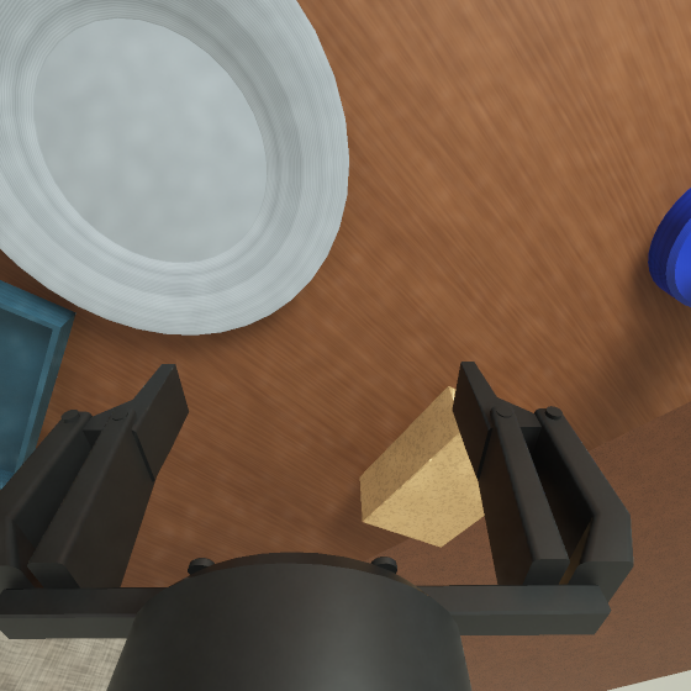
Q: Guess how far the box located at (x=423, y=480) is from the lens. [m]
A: 0.308 m
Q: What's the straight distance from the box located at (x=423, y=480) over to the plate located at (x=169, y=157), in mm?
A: 272 mm
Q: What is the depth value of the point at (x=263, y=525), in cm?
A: 42.1 cm
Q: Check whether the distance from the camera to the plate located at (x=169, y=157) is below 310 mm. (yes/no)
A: Yes
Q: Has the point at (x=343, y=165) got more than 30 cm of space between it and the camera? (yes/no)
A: No
